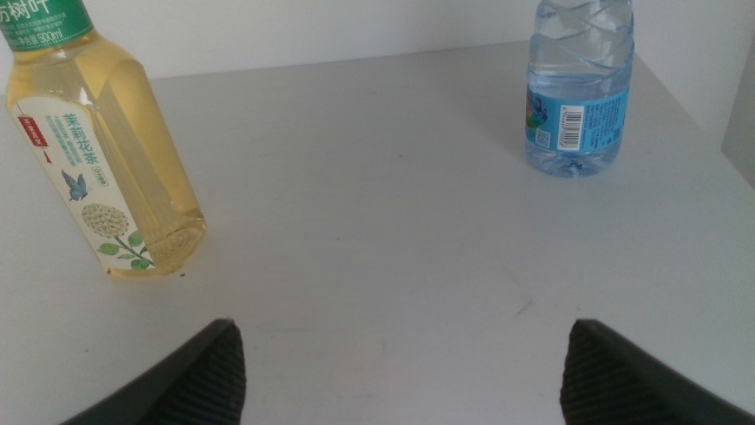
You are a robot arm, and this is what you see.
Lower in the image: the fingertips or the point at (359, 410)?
The point at (359, 410) is lower in the image.

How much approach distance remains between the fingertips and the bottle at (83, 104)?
Still 0.172 m.

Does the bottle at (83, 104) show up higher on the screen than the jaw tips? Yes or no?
Yes.

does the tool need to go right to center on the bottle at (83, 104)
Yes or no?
no

